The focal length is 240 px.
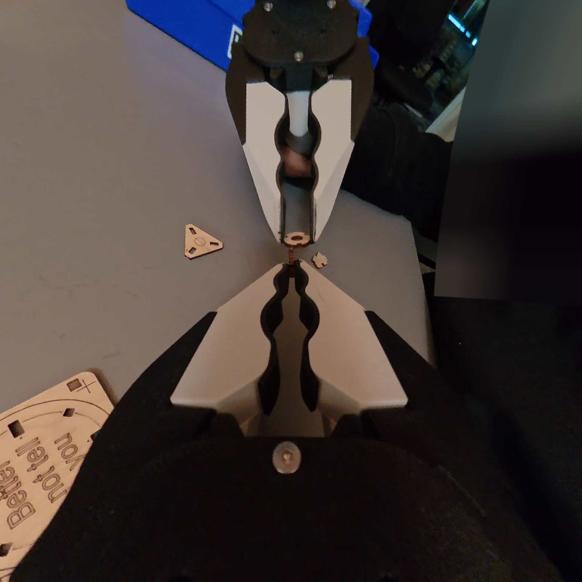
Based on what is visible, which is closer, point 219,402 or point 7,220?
point 219,402

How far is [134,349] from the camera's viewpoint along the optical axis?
0.132m

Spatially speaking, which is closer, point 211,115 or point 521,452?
point 521,452

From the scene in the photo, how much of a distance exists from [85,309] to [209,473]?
0.419ft

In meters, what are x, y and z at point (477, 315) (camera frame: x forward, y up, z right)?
(0.223, -0.022, 0.170)

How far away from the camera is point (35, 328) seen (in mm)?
118

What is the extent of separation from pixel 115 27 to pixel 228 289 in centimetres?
30.8

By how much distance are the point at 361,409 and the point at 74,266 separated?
6.47 inches

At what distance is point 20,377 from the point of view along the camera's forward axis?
0.108m

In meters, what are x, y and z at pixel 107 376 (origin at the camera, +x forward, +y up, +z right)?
(0.122, -0.043, -0.092)

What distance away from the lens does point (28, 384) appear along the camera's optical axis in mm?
108

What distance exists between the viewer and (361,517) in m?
0.042

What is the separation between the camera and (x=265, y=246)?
20.8 cm

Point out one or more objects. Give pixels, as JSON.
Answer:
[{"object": "thin wooden pin", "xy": [290, 259]}]

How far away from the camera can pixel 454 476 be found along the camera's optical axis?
0.166 feet

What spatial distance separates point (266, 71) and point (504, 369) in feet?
0.895

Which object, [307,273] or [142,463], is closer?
[142,463]

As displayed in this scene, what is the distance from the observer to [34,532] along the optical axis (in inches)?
3.55
